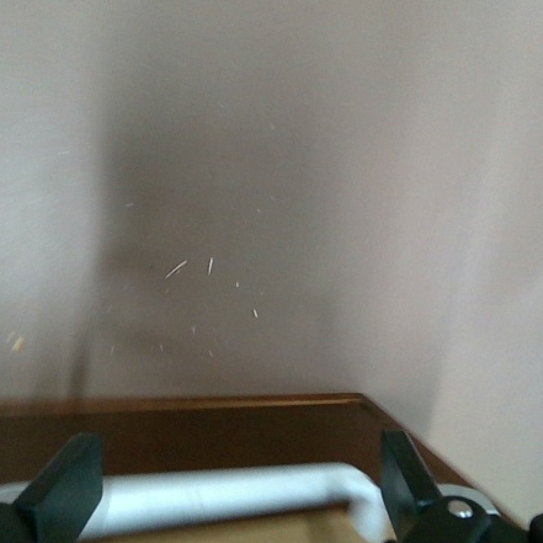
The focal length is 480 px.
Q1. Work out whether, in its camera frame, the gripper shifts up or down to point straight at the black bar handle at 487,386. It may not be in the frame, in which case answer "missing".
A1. missing

